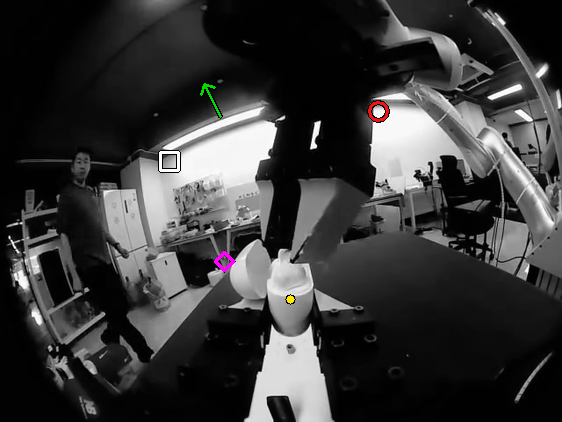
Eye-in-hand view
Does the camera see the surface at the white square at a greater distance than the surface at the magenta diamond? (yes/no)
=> Yes
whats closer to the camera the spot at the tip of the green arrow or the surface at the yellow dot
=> The surface at the yellow dot
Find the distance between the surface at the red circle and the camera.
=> Approximately 2.77 m
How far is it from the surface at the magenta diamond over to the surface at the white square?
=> Approximately 2.55 m
